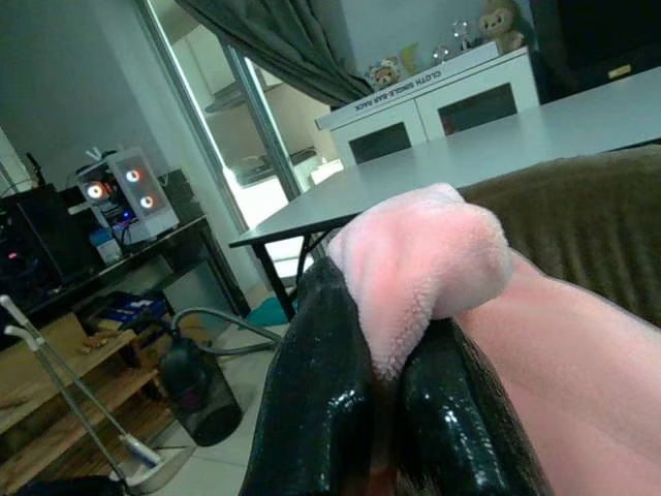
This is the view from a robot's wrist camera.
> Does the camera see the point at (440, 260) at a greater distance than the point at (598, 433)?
no
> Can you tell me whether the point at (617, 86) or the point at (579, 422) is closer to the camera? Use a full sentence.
In this photo, of the point at (617, 86) and the point at (579, 422), the one closer to the camera is the point at (579, 422).
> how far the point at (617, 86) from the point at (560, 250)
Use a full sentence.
Between the point at (617, 86) and the point at (560, 250), the distance is 68.4 centimetres.
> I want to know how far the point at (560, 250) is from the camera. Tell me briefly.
The depth of the point at (560, 250) is 59.1 centimetres.
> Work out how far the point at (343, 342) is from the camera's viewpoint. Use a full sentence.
The point at (343, 342) has a depth from the camera of 6.1 centimetres.
